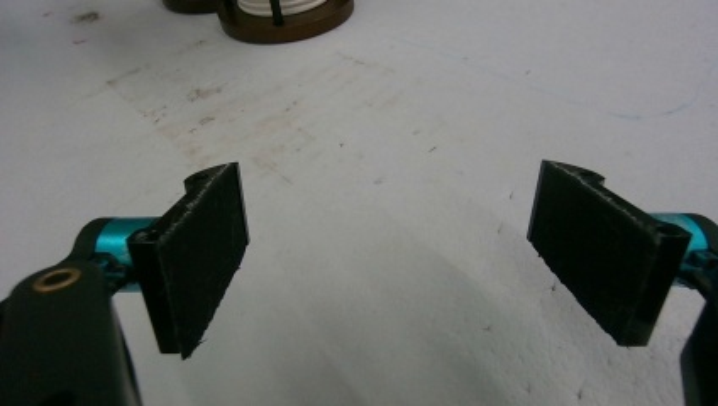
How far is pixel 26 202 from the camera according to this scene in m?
0.177

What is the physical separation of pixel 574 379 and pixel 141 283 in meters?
0.115

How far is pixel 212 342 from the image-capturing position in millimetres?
122

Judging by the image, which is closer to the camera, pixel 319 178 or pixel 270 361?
pixel 270 361

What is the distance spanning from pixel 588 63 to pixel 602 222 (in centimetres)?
17.8

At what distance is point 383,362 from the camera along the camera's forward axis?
0.113 m

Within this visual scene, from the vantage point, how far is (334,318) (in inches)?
4.88

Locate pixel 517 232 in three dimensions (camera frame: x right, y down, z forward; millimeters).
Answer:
(60, 11, 140)

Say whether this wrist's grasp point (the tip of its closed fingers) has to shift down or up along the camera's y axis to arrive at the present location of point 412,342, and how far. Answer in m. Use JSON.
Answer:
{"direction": "down", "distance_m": 0.038}

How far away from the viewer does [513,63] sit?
218mm

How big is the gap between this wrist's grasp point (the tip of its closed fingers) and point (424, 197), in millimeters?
48

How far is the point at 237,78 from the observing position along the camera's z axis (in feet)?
0.773

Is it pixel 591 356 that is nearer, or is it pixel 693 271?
pixel 693 271

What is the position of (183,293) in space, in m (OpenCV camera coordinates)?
(-0.034, 0.018, 0.071)

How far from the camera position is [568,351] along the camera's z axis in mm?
110

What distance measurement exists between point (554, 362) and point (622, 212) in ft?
0.193

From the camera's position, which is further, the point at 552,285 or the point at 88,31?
the point at 88,31

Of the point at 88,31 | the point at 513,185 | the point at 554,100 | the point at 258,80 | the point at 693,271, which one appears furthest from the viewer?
the point at 88,31

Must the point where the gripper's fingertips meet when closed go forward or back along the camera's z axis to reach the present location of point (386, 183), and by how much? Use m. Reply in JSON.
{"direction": "forward", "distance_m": 0.050}

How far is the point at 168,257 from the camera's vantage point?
0.219 feet

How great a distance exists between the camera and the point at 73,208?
0.171 m

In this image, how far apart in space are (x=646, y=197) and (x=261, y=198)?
6.24 inches

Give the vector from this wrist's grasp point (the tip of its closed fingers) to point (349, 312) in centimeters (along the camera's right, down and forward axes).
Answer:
(-1.2, 3.1, 1.3)

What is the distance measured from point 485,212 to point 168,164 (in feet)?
0.503

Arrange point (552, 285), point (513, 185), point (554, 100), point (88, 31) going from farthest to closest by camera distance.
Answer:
1. point (88, 31)
2. point (554, 100)
3. point (513, 185)
4. point (552, 285)

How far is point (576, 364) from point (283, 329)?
0.299 feet

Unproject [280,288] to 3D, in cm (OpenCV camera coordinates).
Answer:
(-2.8, 3.1, 13.4)
